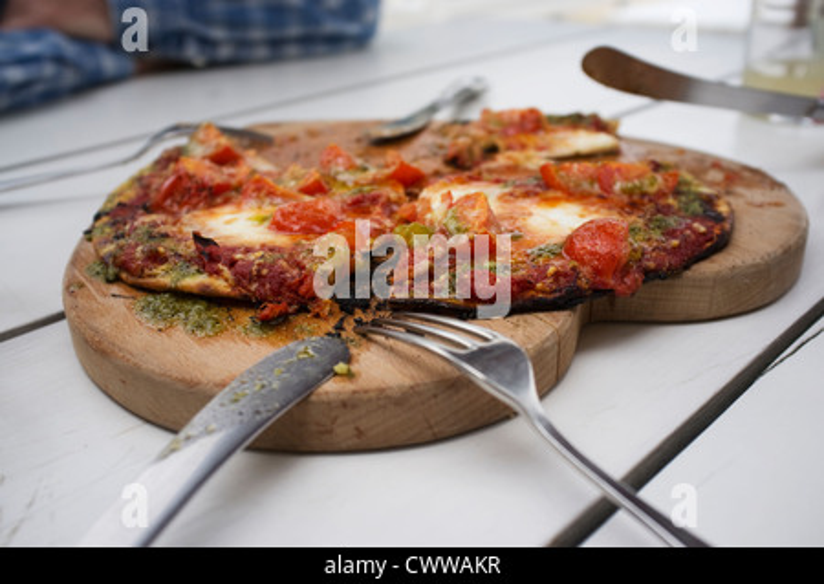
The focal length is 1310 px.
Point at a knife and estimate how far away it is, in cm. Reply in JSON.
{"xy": [215, 440], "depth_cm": 39.1}
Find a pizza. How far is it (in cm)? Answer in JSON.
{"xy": [411, 218], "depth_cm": 53.1}
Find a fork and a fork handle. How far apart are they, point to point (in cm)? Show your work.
Fork: pixel (517, 394), depth ≈ 40.8 cm
Fork handle: pixel (616, 487), depth ≈ 37.9 cm
Gap in the image plane ≈ 3.6 cm
Depth gap = 40.8 − 37.9 = 2.9 cm
Distance = √(gap in the image plane² + depth gap²) = √(3.6² + 2.9²) = 4.6 cm
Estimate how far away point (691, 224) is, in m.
0.517
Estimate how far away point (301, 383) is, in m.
0.419
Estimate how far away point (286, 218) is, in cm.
51.6
